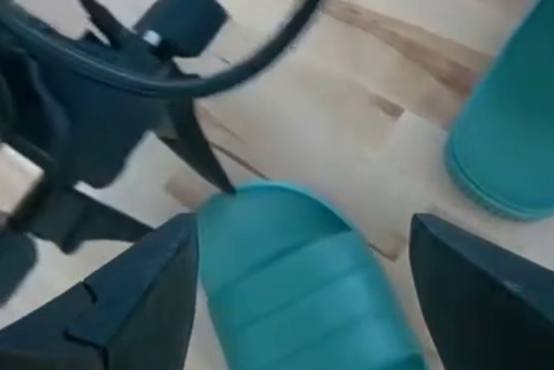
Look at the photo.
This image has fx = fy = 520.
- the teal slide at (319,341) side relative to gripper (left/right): right
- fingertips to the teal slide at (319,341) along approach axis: 6 in
